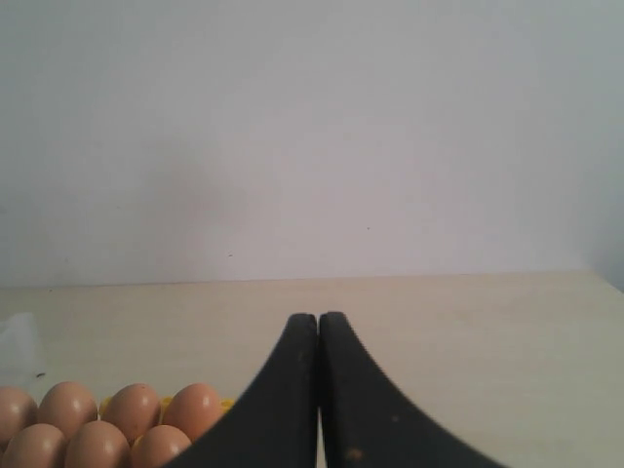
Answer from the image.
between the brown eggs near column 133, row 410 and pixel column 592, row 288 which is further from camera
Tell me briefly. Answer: Pixel column 592, row 288 lies farther out.
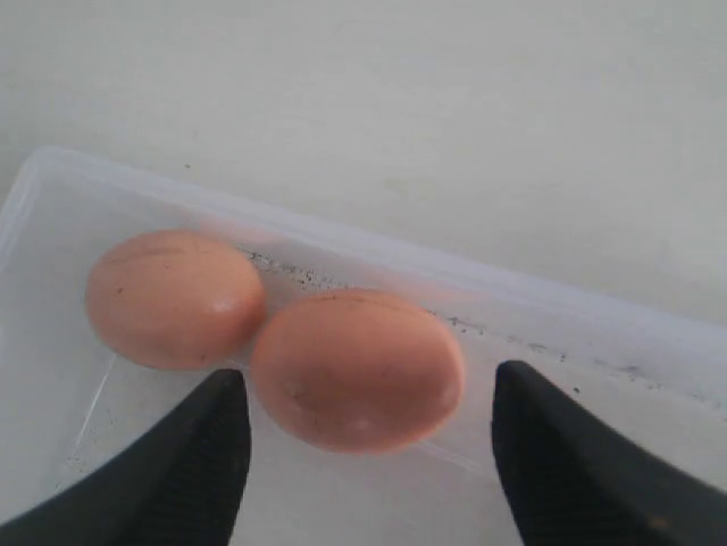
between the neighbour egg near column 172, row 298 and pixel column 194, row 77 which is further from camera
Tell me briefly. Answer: Pixel column 194, row 77 lies farther out.
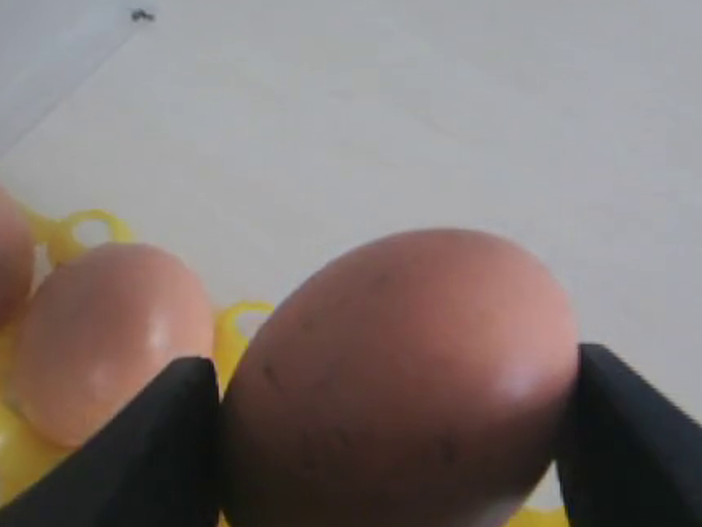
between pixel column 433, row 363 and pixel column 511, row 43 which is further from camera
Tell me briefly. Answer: Pixel column 511, row 43 lies farther out.
